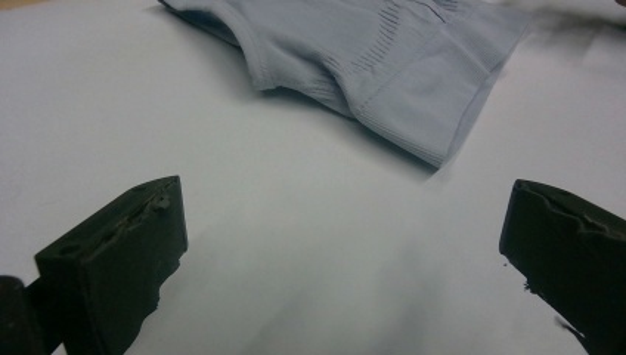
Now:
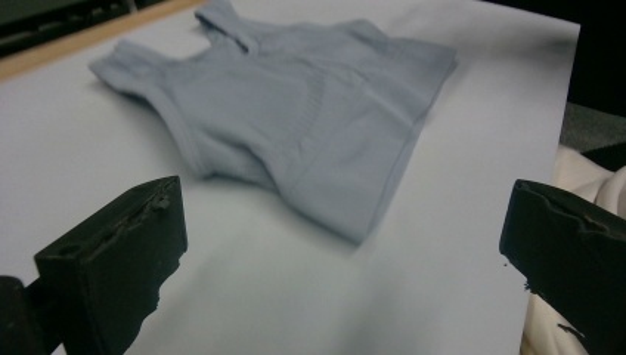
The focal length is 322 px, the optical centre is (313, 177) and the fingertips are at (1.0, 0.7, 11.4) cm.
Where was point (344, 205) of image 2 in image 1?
[419, 130]
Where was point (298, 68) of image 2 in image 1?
[371, 0]
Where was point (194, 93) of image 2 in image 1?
[263, 9]
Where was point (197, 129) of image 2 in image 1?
[266, 38]
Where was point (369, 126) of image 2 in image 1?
[444, 64]
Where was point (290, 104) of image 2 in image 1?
[362, 30]
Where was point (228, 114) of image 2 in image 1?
[298, 30]
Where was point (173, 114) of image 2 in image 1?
[241, 23]
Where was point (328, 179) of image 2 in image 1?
[401, 104]
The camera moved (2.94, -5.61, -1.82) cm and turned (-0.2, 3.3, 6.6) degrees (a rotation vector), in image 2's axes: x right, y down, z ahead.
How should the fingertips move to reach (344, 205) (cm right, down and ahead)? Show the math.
In image 1: (419, 130)
Lens distortion: small
Corrected for the turn = (419, 130) rotated by (0.2, -3.3, -6.6) degrees = (393, 119)
Parallax in y = 119 - 205 = -86 px
Pixels from centre = 119 - 177 = -58 px
Depth = (focal length * move down - pixels from centre * move ahead) / parallax = (322 * (-5.61) - (-58) * (-1.82)) / (-86) = (-1806.42 - 105.56) / (-86) = -1911.98 / (-86) = 22.2 cm
Right of the camera = (x - centre x) * depth / focal length = (344 - 313) * 22.2 / 322 = 2.1 cm
Down from the camera = (y - centre y) * depth / focal length = (205 - 177) * 22.2 / 322 = 1.9 cm
From the fingertips = (right, down, depth) - fingertips = (2.1, 1.9, 22.2) - (1.0, 0.7, 11.4) = (1.1, 1.2, 10.8) cm
Between the fingers? no
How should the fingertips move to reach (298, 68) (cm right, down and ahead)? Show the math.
In image 1: (371, 0)
Lens distortion: small
Corrected for the turn = (371, 0) rotated by (0.2, -3.3, -6.6) degrees = (332, -5)
Parallax in y = -5 - 68 = -73 px
Pixels from centre = -5 - 177 = -182 px
Depth = (focal length * move down - pixels from centre * move ahead) / parallax = (322 * (-5.61) - (-182) * (-1.82)) / (-73) = (-1806.42 - 331.24) / (-73) = -2137.66 / (-73) = 29.3 cm
Right of the camera = (x - centre x) * depth / focal length = (298 - 313) * 29.3 / 322 = -1.4 cm
Down from the camera = (y - centre y) * depth / focal length = (68 - 177) * 29.3 / 322 = -9.9 cm
From the fingertips = (right, down, depth) - fingertips = (-1.4, -9.9, 29.3) - (1.0, 0.7, 11.4) = (-2.4, -10.6, 17.9) cm
Between the fingers? no
